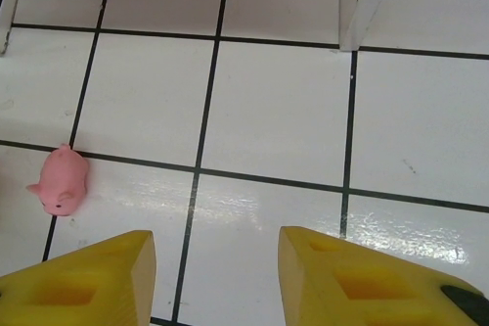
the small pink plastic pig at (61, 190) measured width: 34 millimetres
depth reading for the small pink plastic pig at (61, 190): 259 millimetres
